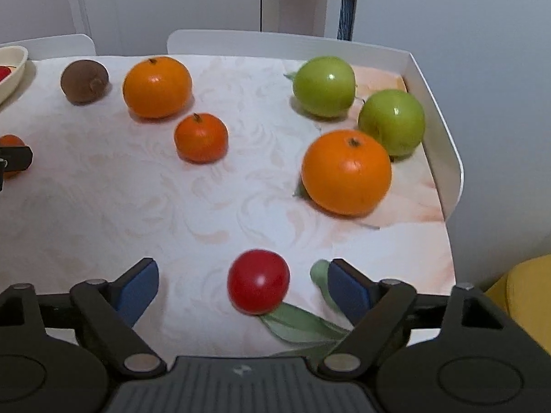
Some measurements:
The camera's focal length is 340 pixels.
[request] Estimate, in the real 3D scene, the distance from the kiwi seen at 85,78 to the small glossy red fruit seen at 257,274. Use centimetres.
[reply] About 26.7 centimetres
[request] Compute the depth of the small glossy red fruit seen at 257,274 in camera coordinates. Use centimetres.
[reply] About 15.4 centimetres
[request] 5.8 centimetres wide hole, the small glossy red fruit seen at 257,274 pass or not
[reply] Yes
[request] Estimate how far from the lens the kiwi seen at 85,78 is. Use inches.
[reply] About 12.0 inches
